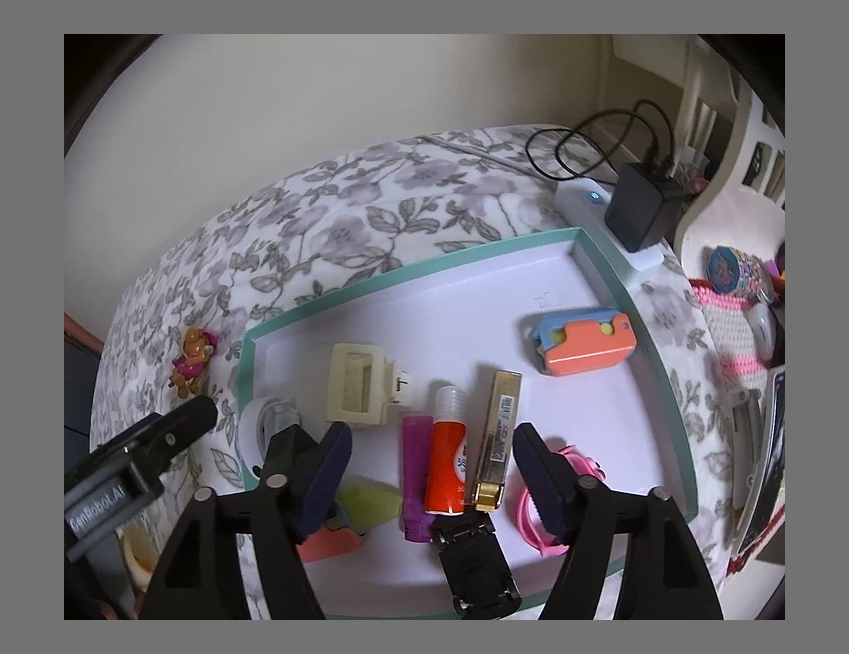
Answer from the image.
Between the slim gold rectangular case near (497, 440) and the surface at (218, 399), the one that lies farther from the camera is the surface at (218, 399).
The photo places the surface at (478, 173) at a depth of 263 millimeters.
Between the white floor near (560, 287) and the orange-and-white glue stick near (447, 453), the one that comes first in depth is the orange-and-white glue stick.
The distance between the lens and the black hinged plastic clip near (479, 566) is 114 millimeters.
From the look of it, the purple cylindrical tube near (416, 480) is 153 millimeters from the camera.
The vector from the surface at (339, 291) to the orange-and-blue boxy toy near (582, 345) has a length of 171 millimeters.
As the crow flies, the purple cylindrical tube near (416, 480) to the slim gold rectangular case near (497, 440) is 54 millimeters.
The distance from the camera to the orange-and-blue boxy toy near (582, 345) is 155 millimeters.
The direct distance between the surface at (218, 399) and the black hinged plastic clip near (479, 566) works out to 270 millimeters.
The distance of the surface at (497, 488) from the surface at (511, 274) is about 155 millimeters.
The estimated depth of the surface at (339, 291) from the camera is 193 millimeters.
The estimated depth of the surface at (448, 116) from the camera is 321 millimeters.
